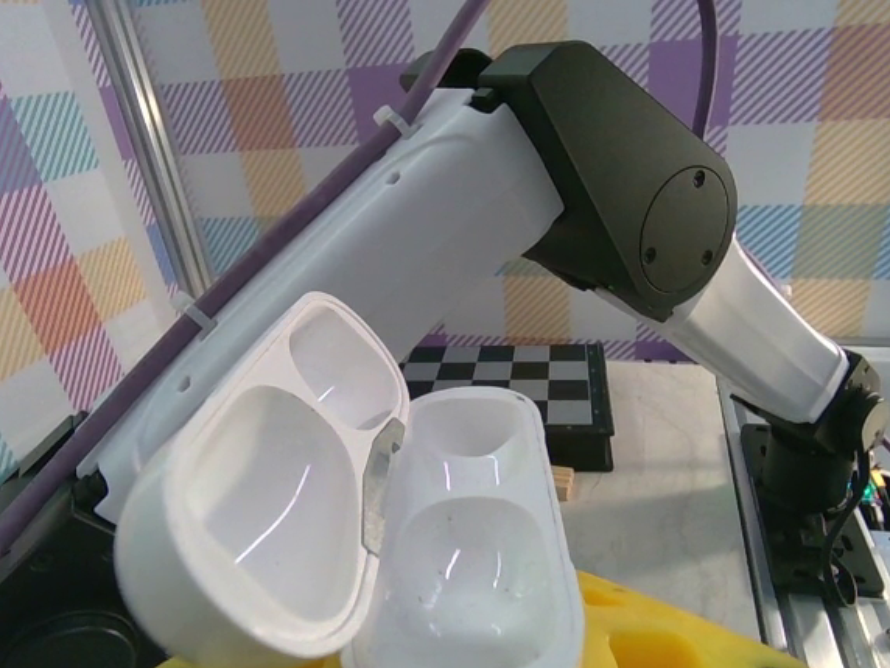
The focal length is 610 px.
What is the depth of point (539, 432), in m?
0.086
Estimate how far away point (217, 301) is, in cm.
20.2
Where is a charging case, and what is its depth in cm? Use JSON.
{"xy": [467, 623], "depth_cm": 5.5}
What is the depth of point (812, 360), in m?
0.372
